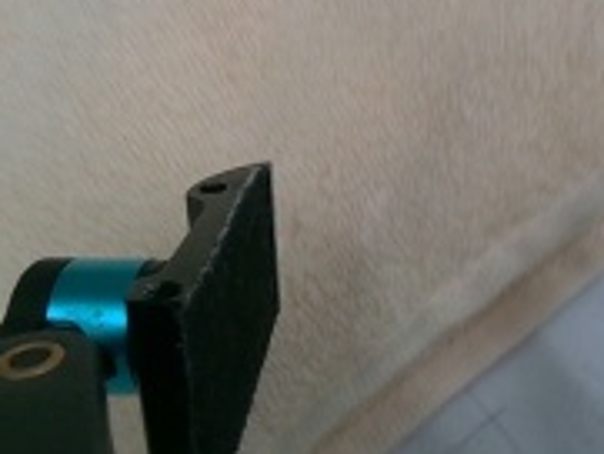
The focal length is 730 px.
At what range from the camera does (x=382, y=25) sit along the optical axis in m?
0.141

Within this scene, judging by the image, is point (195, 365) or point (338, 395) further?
point (338, 395)

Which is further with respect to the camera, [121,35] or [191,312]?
[121,35]

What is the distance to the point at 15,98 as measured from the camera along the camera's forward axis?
143 millimetres

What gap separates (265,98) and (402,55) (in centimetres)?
2.7

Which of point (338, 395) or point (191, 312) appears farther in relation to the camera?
point (338, 395)

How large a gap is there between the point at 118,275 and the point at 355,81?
6.8 centimetres

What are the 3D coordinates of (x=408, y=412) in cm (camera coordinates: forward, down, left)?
(11.9, 3.0, -1.8)

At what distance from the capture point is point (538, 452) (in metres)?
0.114

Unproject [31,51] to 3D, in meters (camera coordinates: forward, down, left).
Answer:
(0.152, -0.036, 0.054)

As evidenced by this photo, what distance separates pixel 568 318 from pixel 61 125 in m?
0.097

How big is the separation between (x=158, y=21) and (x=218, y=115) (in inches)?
1.13

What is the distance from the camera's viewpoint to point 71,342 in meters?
0.071

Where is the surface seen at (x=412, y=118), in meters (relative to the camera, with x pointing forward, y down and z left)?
(0.126, -0.019, -0.020)

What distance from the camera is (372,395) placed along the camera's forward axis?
4.74 inches

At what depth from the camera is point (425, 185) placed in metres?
0.118

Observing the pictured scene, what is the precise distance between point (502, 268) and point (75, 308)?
2.88 inches

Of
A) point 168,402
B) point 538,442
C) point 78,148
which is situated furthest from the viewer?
point 78,148

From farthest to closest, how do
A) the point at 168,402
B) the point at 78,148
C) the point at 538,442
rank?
the point at 78,148 > the point at 538,442 > the point at 168,402

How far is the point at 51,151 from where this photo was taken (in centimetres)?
13.5

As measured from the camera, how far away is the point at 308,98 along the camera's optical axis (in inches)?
5.31

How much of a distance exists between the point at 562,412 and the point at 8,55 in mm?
127

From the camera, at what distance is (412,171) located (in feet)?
0.393
